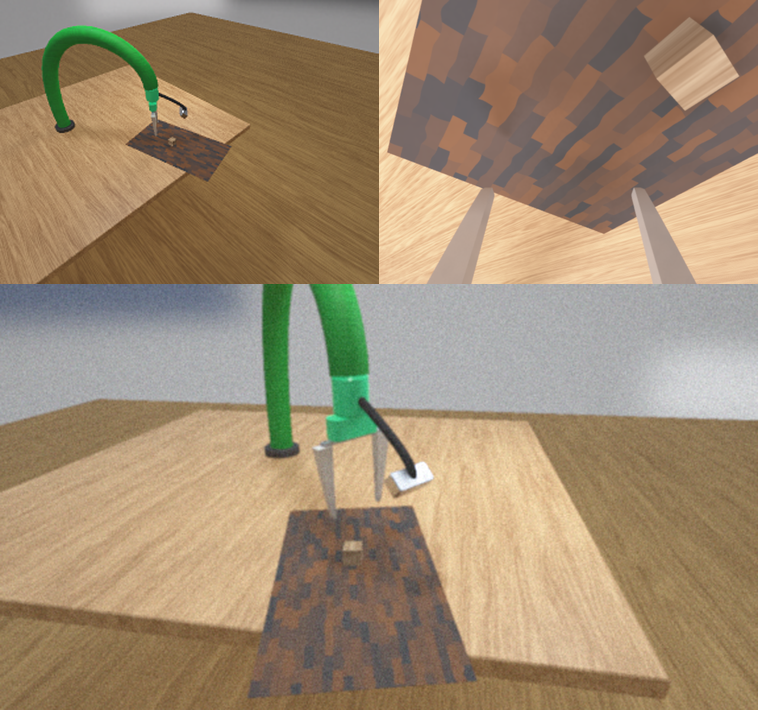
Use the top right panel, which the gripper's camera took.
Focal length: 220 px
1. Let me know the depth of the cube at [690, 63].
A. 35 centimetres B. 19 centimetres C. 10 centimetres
C
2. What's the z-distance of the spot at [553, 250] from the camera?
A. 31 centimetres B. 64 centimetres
A
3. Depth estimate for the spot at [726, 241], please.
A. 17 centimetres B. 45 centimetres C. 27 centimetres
C
